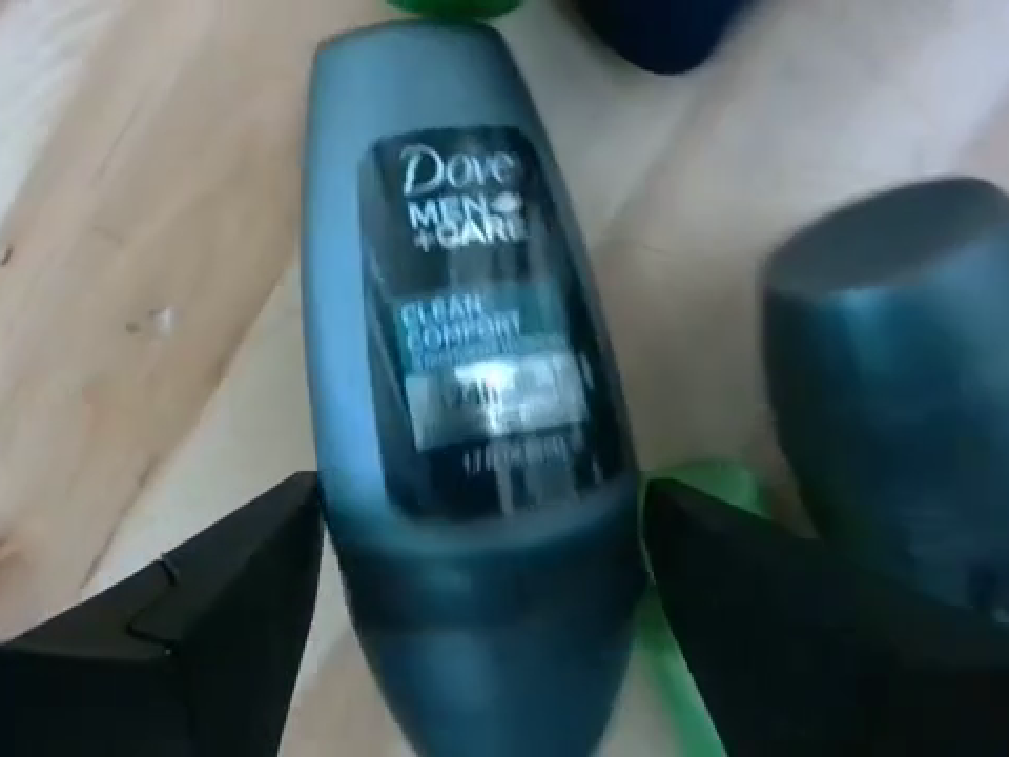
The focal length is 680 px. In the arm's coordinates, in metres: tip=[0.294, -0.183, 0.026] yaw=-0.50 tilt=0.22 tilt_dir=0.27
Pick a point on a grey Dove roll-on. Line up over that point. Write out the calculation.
Grey Dove roll-on: at (469, 360)
Where the gripper would land: (487, 502)
Offset right in the picture ≈ -0.007 m
Offset up in the picture ≈ 0.027 m
Picture right, in the arm's axes = (cos(yaw), sin(yaw)) = (cos(-0.50), sin(-0.50)) = (0.878, -0.479)
Picture up, in the arm's axes = (-sin(yaw), cos(yaw)) = (0.479, 0.878)
Move = offset right * picture right + offset up * picture up = -0.007 * (0.878, -0.479) + 0.027 * (0.479, 0.878) = (0.007, 0.027) m
New position = tip + move = (0.294, -0.183) + (0.007, 0.027) = (0.301, -0.156) m
Length of the move = sqrt(0.007^2 + 0.027^2) = 0.028 m
Already lined up (within 0.02 m)? 0.028 >= 0.02, so no
